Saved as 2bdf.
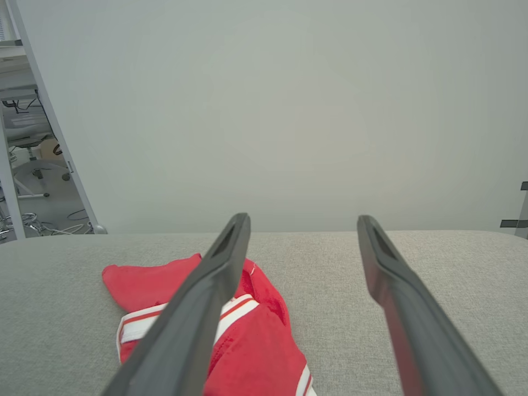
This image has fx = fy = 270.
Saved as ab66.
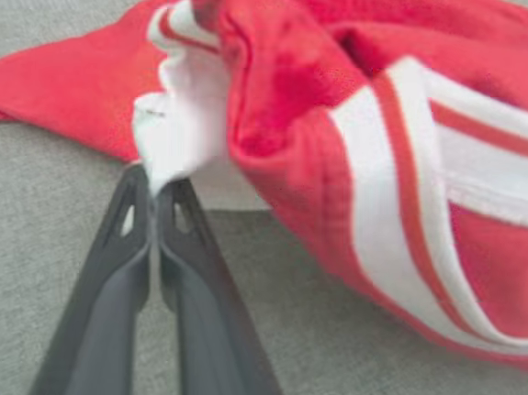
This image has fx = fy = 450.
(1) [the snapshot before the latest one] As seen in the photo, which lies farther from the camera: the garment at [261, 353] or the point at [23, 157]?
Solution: That would be the point at [23, 157].
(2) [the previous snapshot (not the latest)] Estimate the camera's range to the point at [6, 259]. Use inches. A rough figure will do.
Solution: I'd say 20 inches.
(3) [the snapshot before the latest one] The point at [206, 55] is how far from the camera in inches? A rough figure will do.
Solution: It's 23 inches away.
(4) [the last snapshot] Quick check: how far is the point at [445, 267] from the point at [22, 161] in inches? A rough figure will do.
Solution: Straight line: 6 inches.
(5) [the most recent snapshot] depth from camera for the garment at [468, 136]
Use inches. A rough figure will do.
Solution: 4 inches.
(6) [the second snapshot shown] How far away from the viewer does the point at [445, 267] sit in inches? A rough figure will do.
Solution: About 4 inches from the camera.
